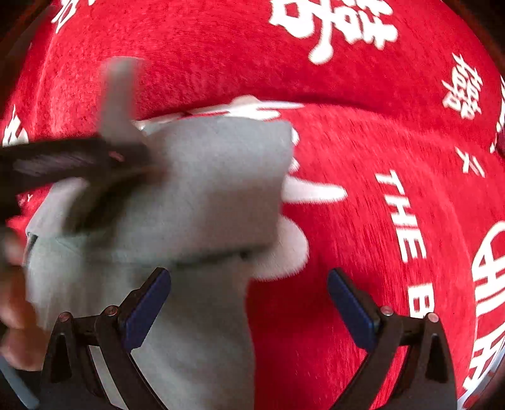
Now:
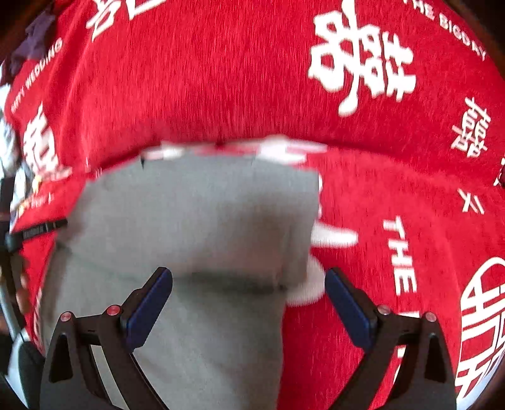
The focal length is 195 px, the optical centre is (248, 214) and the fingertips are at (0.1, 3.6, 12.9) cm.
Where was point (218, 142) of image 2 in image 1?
[183, 112]
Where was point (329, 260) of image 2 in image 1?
[309, 219]
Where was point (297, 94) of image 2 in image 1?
[260, 45]
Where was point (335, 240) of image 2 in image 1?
[317, 196]
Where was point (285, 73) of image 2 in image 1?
[245, 25]
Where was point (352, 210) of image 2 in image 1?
[336, 164]
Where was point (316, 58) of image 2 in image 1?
[279, 6]
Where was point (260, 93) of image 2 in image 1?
[219, 48]
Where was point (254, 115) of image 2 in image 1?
[215, 73]
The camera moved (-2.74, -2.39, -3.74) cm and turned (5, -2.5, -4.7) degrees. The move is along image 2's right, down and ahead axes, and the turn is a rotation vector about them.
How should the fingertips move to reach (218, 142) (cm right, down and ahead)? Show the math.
In image 1: (183, 112)
Lens distortion: too large to triangulate
Estimated depth ≈ 31.1 cm
Right of the camera ≈ -5.0 cm
Down from the camera ≈ -12.2 cm
Offset = (right, down, depth) − fingertips = (-5.0, -12.2, 31.1) − (0.1, 3.6, 12.9) = (-5.1, -15.8, 18.2) cm
Between the fingers? no
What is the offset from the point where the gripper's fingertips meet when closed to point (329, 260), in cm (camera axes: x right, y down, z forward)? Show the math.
In image 1: (309, 219)
Lens distortion: too large to triangulate
Estimated depth ≈ 17.7 cm
Right of the camera ≈ 8.0 cm
Down from the camera ≈ 4.6 cm
Offset = (right, down, depth) − fingertips = (8.0, 4.6, 17.7) − (0.1, 3.6, 12.9) = (7.9, 1.0, 4.8) cm
Between the fingers? no
